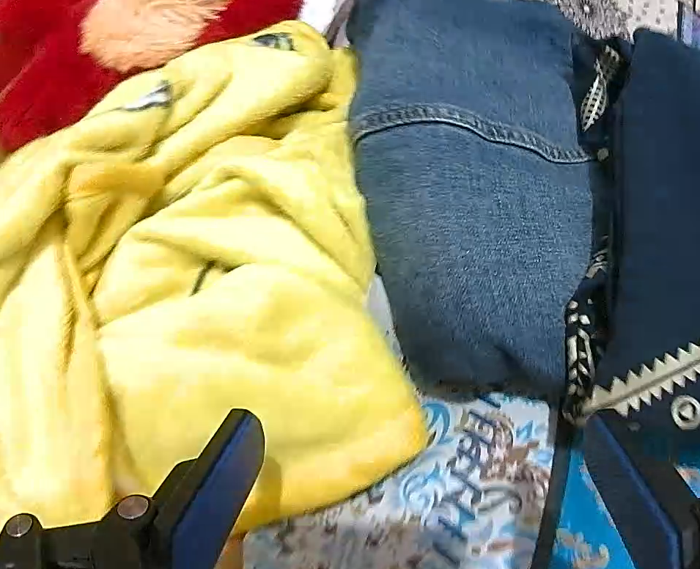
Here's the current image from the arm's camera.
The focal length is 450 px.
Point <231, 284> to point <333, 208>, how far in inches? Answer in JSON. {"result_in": 2.3}
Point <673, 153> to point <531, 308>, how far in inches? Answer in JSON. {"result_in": 3.8}
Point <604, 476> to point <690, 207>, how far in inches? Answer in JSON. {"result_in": 5.0}
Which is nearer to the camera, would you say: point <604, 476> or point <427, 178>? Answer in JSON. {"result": "point <604, 476>"}
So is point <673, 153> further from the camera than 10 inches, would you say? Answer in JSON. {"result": false}
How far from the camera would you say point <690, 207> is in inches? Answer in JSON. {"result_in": 5.6}
